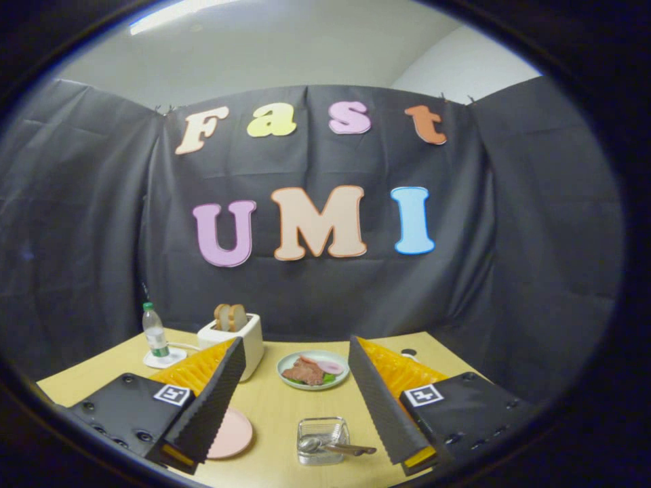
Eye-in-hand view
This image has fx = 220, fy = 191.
Where along the depth axis is the table @ <273, 407>, counting from the camera, in m?
about 0.361m
Estimate the distance from the camera to the spot at pixel <350, 331>. Report lengths in m.
about 0.808m
Tell me how far into the scene the spot at pixel <411, 186> sits, measured from the camera. Report lengths in m.
about 0.807m
